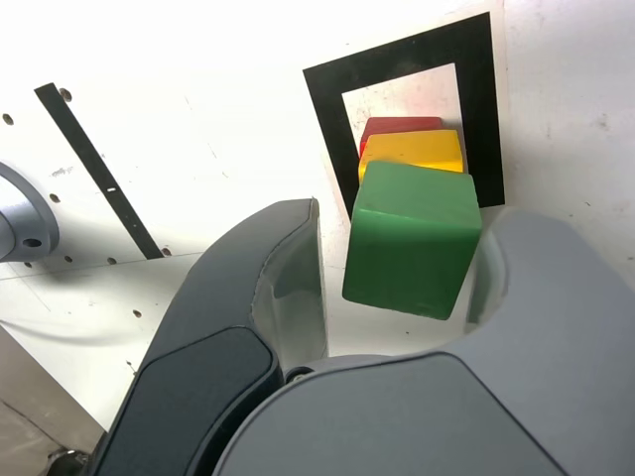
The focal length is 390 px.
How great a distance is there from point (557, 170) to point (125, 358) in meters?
0.458

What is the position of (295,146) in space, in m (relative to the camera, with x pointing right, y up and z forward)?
(-0.012, 0.058, 0.245)

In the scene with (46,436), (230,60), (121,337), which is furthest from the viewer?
(46,436)

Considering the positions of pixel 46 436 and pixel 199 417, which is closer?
pixel 199 417

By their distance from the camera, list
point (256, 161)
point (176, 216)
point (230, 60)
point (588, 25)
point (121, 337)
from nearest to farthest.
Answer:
point (588, 25), point (230, 60), point (256, 161), point (176, 216), point (121, 337)

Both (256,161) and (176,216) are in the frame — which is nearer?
(256,161)

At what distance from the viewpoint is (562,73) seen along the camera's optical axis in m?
0.190

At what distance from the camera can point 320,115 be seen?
230 mm

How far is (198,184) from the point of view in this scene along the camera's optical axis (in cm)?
28.0

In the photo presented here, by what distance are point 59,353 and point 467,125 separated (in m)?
0.522

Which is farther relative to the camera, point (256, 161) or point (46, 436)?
point (46, 436)

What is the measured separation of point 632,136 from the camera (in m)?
0.198

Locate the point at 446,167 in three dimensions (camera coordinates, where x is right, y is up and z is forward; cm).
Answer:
(5.2, 2.8, 15.3)

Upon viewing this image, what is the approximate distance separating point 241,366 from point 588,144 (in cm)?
22.2

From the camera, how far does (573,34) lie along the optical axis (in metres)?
0.180

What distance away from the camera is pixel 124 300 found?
38.2cm

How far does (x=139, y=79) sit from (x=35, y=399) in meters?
2.958

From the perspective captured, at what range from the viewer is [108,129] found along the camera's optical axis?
27.1 cm

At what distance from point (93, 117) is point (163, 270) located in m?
0.136

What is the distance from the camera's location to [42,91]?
0.266 m

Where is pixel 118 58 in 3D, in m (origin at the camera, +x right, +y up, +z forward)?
(-0.122, 0.113, 0.239)

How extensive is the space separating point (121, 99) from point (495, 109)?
0.231m

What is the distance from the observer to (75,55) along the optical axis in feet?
0.802
